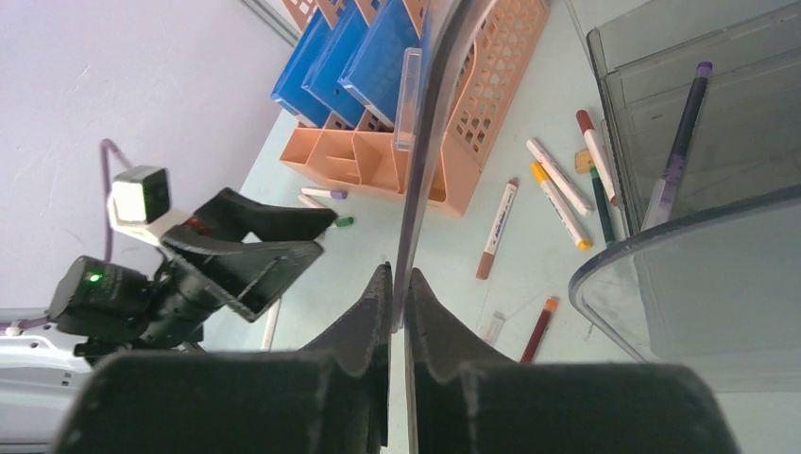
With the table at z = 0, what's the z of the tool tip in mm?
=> About 293 mm.
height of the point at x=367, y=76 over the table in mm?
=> About 143 mm.
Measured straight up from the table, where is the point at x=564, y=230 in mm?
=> About 0 mm.
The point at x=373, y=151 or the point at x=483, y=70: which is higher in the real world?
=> The point at x=483, y=70.
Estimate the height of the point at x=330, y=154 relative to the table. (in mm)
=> About 65 mm.
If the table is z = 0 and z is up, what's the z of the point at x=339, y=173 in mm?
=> About 40 mm.
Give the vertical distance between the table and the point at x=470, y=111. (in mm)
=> About 65 mm.
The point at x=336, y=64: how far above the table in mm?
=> About 149 mm.
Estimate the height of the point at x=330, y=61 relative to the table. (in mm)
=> About 161 mm.
